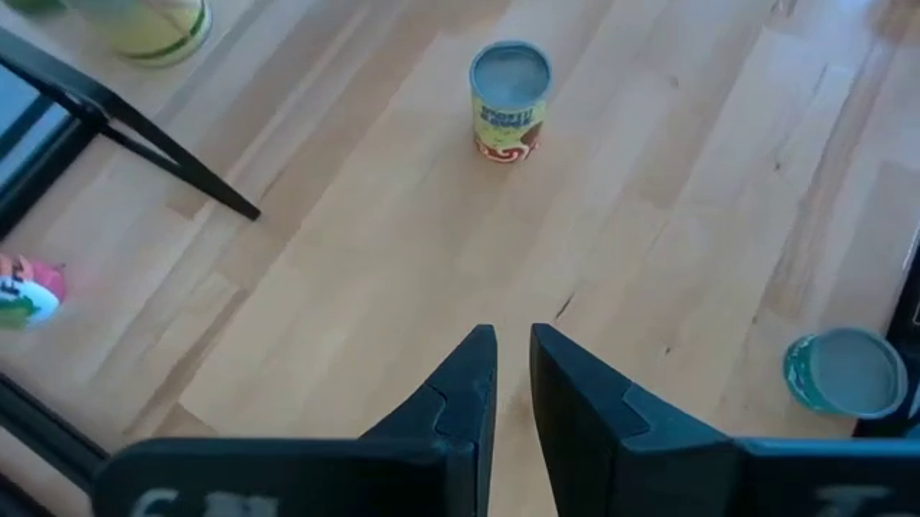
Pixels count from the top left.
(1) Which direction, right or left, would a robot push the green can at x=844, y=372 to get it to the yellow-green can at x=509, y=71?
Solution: left
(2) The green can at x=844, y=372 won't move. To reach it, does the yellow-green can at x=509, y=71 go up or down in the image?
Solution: down
